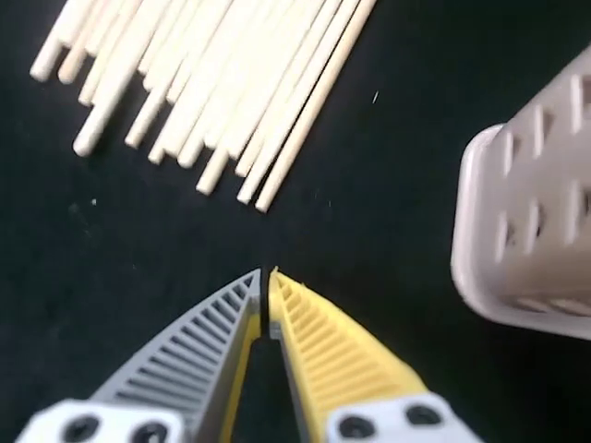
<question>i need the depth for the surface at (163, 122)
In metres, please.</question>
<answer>I'd estimate 0.16 metres.</answer>
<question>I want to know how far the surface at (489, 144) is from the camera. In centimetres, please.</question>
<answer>It's roughly 15 centimetres from the lens.</answer>
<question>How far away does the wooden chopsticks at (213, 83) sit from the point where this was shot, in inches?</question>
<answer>Its depth is about 6 inches.</answer>
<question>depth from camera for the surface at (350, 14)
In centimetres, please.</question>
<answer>Its depth is about 17 centimetres.</answer>
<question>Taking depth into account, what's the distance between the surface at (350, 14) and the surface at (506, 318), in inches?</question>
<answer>Around 5 inches, point to point.</answer>
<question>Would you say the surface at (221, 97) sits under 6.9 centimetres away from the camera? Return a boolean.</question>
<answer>False</answer>
